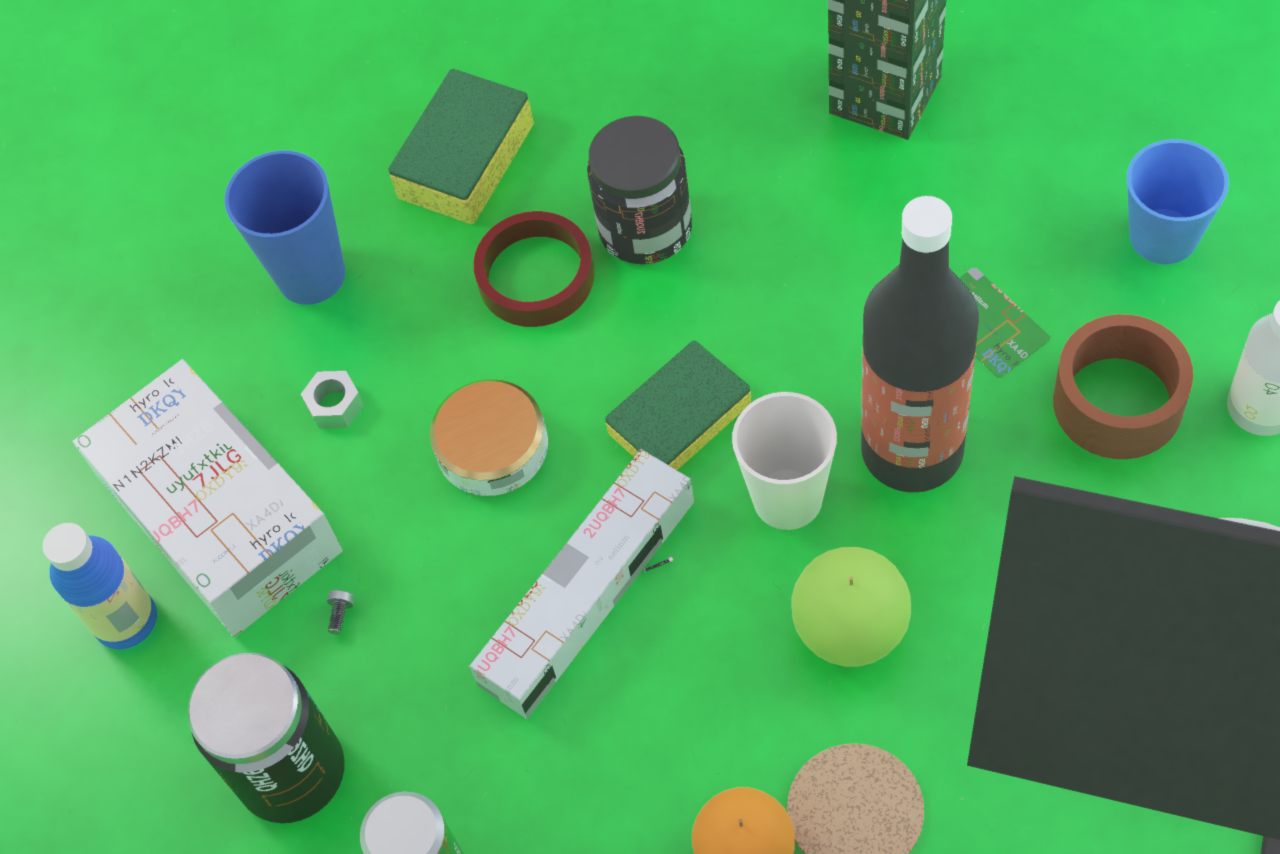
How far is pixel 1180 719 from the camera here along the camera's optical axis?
42.74 inches

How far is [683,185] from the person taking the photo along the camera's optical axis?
1.537 meters

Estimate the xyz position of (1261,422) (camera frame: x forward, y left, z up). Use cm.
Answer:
(146.0, -44.9, 0.3)

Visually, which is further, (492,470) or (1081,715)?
(492,470)

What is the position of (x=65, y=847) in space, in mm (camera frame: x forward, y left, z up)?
(1407, 400, -293)

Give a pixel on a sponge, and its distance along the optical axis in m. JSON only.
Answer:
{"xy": [679, 407], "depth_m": 1.502}

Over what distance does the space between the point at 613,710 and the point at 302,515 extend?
0.261 metres

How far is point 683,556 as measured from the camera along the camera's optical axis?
4.826ft

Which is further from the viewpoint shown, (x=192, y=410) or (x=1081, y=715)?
(x=192, y=410)

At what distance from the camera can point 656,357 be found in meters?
1.553

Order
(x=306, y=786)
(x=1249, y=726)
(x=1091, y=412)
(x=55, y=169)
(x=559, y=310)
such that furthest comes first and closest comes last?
(x=55, y=169) > (x=559, y=310) > (x=1091, y=412) > (x=306, y=786) > (x=1249, y=726)

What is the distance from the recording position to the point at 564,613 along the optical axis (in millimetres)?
1415

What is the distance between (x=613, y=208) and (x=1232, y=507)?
504mm

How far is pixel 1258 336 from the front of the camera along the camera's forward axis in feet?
4.603

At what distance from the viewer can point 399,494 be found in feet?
4.975

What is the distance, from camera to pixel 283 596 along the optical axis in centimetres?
148.1

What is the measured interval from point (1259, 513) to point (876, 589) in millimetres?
299

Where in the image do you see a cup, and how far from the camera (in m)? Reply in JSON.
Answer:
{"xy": [283, 206], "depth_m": 1.583}

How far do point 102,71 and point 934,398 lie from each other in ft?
2.672
